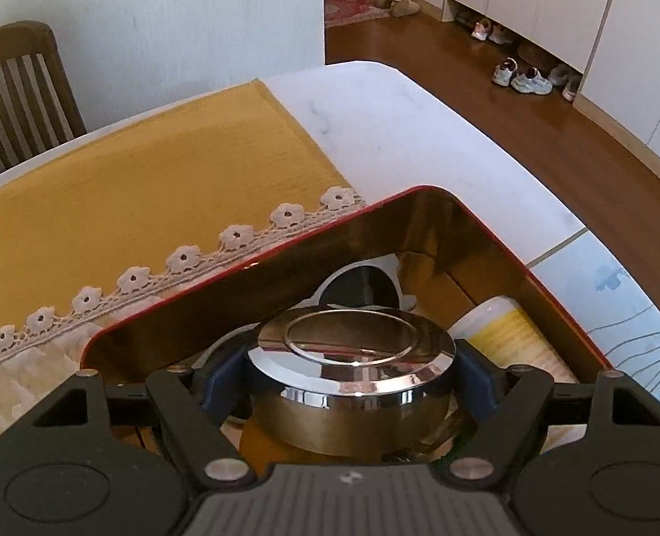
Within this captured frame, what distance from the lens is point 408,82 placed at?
1.178 feet

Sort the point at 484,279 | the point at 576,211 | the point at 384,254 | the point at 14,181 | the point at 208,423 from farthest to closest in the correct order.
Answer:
the point at 576,211 > the point at 14,181 > the point at 384,254 > the point at 484,279 > the point at 208,423

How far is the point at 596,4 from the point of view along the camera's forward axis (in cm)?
120.0

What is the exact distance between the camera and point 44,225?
0.260m

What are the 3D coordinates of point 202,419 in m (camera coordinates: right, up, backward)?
(-0.026, -0.031, -0.078)

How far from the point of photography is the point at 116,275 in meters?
0.236

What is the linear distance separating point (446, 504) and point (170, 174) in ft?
0.945

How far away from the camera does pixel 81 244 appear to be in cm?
25.0

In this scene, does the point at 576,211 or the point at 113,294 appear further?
the point at 576,211

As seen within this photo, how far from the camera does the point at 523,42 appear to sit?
6.016 ft

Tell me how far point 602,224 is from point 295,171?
4.396 ft

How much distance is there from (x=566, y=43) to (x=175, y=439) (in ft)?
6.691

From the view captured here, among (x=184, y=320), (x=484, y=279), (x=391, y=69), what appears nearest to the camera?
(x=184, y=320)

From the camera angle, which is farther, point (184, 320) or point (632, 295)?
point (632, 295)

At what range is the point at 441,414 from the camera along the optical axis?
0.126m

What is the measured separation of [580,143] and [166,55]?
1559 mm

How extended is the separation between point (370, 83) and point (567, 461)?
1.190ft

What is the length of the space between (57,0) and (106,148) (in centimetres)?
71.7

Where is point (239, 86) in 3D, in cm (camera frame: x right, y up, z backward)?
(-8.4, 16.4, -34.9)

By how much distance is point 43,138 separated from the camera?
774mm

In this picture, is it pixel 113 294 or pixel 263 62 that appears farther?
pixel 263 62

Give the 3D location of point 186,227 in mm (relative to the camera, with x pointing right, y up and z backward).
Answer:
(-93, 25, -258)

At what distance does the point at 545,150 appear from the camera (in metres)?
1.425
